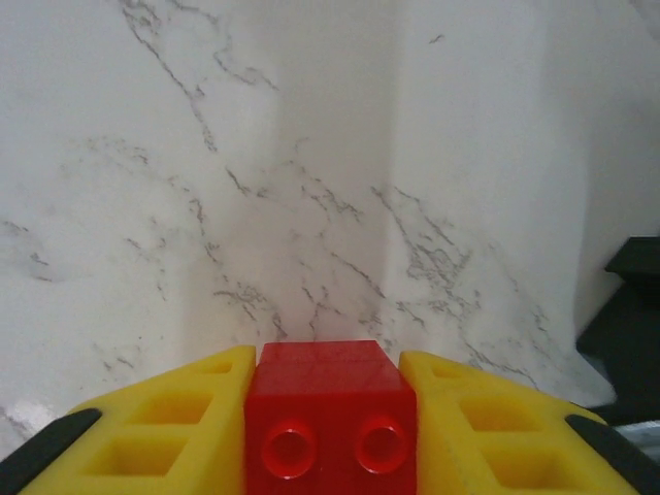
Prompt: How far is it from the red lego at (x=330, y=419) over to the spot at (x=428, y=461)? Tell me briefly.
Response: It's about 2 centimetres.

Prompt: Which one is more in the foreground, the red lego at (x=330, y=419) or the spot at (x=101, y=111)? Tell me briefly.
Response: The red lego at (x=330, y=419) is closer to the camera.

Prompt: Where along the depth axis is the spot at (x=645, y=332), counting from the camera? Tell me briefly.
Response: I'd estimate 11 centimetres.

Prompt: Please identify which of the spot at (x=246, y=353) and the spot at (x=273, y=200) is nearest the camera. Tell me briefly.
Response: I'd say the spot at (x=246, y=353).

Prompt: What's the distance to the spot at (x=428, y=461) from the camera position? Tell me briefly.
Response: It's about 7 centimetres away.

